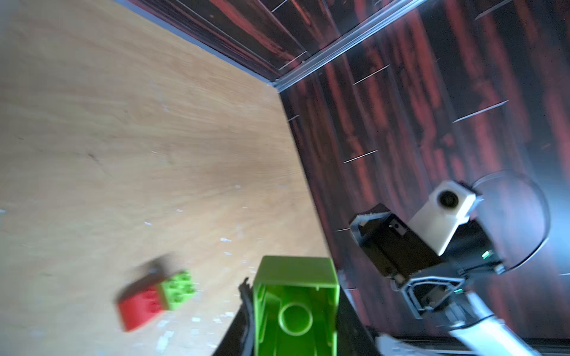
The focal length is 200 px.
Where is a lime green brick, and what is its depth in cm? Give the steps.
Pixel: (177, 289)
Edge pixels: (170, 277), (183, 303)
Size in the image = √((183 − 170)² + (303 − 277)²) = 29 px
Actual size ≈ 3.3 cm
Depth = focal length × actual size ÷ size in the image = 200 × 3.3 ÷ 29 = 22.8 cm
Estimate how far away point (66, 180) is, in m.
0.215
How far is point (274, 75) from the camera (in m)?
0.736
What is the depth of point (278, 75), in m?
0.751
